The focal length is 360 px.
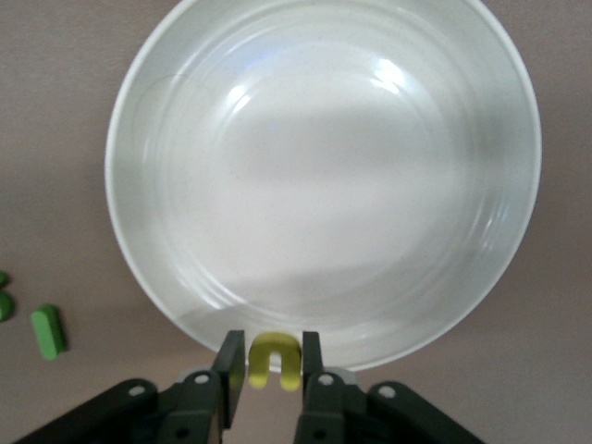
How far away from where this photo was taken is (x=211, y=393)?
0.111 m

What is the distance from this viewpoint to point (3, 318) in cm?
19.7

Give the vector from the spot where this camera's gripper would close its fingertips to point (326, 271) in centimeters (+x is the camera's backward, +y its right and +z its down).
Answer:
(-3.7, 2.7, -3.3)

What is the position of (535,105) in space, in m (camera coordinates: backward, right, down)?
(-0.157, 0.105, -0.052)

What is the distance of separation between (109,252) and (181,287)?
0.047 meters

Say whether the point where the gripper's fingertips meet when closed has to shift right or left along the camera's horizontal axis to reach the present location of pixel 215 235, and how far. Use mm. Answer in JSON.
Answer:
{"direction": "left", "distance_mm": 33}

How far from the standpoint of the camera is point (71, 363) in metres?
0.215

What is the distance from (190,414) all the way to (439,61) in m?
0.171

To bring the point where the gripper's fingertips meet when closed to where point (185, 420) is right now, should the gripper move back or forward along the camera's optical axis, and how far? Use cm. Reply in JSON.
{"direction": "back", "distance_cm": 7.2}

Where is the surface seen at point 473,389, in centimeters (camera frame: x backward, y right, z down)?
(-24.1, 11.9, 11.3)

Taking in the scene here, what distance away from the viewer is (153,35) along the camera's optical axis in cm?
13.5

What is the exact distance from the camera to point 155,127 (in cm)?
16.2

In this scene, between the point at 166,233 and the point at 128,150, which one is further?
the point at 166,233

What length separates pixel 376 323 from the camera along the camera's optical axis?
0.676ft

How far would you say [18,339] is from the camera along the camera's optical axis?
0.680 feet

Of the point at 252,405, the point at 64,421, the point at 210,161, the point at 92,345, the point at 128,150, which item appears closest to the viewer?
the point at 64,421

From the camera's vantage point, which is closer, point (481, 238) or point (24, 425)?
point (481, 238)

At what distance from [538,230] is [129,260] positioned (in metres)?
0.222

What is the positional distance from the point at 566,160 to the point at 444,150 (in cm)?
7.3

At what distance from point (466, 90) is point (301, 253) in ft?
0.376

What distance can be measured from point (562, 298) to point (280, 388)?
0.614ft

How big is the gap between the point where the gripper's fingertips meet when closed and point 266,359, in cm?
1.1

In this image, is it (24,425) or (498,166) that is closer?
(498,166)

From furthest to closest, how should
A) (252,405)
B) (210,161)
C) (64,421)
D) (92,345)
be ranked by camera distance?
1. (252,405)
2. (92,345)
3. (210,161)
4. (64,421)

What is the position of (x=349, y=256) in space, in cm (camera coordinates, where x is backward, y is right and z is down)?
(-19.9, 2.8, 1.8)

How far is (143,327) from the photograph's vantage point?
0.690 feet

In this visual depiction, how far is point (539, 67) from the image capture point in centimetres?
17.7
